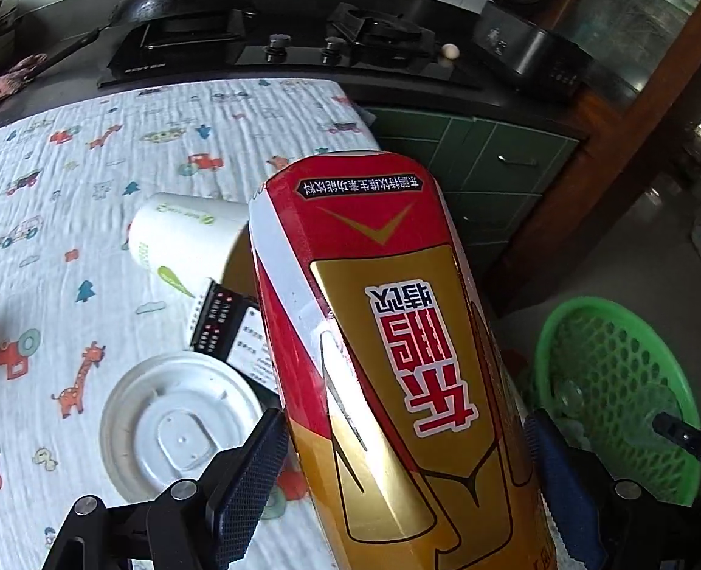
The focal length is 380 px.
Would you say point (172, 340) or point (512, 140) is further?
point (512, 140)

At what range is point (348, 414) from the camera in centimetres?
8.2

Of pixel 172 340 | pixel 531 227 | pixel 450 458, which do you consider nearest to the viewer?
pixel 450 458

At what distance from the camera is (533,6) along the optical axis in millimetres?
808

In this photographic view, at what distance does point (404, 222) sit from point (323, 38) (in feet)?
2.594

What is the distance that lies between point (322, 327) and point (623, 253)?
2533mm

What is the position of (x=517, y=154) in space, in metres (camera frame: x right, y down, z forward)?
(0.392, -0.325, 0.810)

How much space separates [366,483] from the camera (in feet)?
0.253

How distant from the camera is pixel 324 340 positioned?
0.289 ft

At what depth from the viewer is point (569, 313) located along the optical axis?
337 millimetres

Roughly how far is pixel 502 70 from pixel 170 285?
91.3 centimetres

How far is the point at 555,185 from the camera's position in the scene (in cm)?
97.5

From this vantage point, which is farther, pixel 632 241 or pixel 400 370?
pixel 632 241

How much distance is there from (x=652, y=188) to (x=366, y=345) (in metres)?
4.451

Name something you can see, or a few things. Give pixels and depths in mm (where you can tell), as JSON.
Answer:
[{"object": "dark printed packet", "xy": [234, 330], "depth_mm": 196}, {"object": "basket", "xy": [647, 348], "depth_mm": 352}, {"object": "white round lid", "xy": [179, 427], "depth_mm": 185}, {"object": "gas hob", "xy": [283, 50], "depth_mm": 581}, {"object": "white paper cup", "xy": [185, 245], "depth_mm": 199}, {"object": "cartoon-print tablecloth", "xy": [39, 215]}]

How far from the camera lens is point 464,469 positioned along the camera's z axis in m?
0.076

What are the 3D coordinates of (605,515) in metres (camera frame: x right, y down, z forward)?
(0.052, 0.048, 0.054)

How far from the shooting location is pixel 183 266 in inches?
7.88
